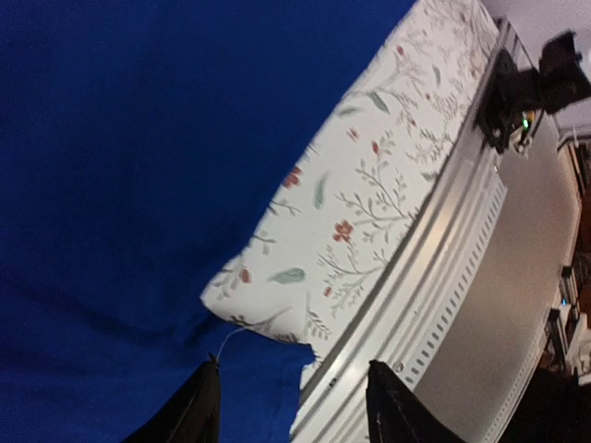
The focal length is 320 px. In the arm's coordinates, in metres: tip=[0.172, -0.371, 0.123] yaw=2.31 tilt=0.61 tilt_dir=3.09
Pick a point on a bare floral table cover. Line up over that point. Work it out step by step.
Bare floral table cover: at (339, 216)
Going straight down, the gripper lands at: (213, 290)
Error right in the picture ≈ 0.100 m
Error up in the picture ≈ 0.048 m
Picture right, in the arm's axes = (cos(yaw), sin(yaw)) = (cos(2.31), sin(2.31)) = (-0.674, 0.739)
Picture up, in the arm's axes = (-sin(yaw), cos(yaw)) = (-0.739, -0.674)
Move = error right × picture right + error up × picture up = 0.100 × (-0.674, 0.739) + 0.048 × (-0.739, -0.674) = (-0.103, 0.042) m
Target = tip + move = (0.172, -0.371) + (-0.103, 0.042) = (0.069, -0.329) m
Length of the move = √((-0.103)² + 0.042²) = 0.111 m
Lined up before the move (within 0.02 m)? 0.111 ≥ 0.02, so no
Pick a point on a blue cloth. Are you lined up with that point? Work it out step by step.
Blue cloth: at (159, 117)
Going straight down, the gripper lands at: (213, 290)
Error right in the picture ≈ -0.036 m
Error up in the picture ≈ 0.114 m
Picture right, in the arm's axes = (cos(yaw), sin(yaw)) = (cos(2.31), sin(2.31)) = (-0.674, 0.739)
Picture up, in the arm's axes = (-sin(yaw), cos(yaw)) = (-0.739, -0.674)
Move = error right × picture right + error up × picture up = -0.036 × (-0.674, 0.739) + 0.114 × (-0.739, -0.674) = (-0.060, -0.103) m
Target = tip + move = (0.172, -0.371) + (-0.060, -0.103) = (0.112, -0.474) m
Length of the move = √((-0.060)² + (-0.103)²) = 0.119 m
Lined up (within 0.02 m)? 0.119 ≥ 0.02, so no
